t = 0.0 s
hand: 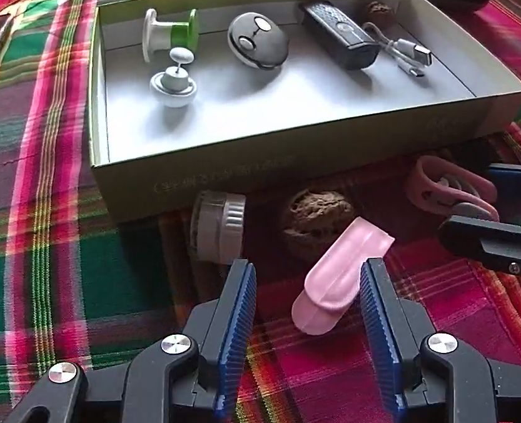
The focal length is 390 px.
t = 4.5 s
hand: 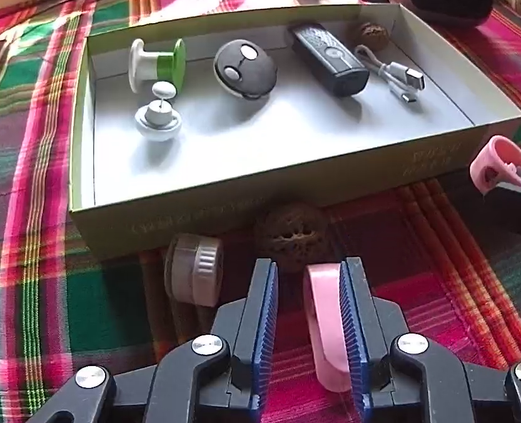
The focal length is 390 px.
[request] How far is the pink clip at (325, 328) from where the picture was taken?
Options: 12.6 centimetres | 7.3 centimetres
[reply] 12.6 centimetres
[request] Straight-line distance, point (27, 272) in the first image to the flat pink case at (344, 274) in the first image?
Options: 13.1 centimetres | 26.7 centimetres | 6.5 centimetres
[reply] 13.1 centimetres
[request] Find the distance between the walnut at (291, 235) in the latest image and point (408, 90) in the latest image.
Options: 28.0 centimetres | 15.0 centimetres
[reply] 15.0 centimetres
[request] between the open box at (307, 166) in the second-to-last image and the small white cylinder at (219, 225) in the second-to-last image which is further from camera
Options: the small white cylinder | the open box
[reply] the open box
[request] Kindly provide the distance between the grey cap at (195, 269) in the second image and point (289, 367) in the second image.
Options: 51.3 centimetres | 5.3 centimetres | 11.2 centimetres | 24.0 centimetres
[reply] 5.3 centimetres
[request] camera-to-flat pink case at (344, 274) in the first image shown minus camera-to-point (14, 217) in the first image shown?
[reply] -3.0 centimetres
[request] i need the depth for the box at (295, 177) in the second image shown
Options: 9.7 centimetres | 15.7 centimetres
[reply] 15.7 centimetres
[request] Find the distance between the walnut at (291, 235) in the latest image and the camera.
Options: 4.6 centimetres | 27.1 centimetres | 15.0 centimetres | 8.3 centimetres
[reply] 15.0 centimetres
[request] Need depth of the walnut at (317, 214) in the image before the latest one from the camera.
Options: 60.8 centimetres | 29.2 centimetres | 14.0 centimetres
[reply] 14.0 centimetres
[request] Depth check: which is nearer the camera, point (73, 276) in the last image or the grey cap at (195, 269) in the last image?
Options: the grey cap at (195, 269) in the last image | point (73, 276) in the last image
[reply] the grey cap at (195, 269) in the last image
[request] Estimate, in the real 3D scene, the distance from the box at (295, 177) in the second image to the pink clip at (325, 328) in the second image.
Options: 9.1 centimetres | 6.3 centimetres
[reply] 6.3 centimetres
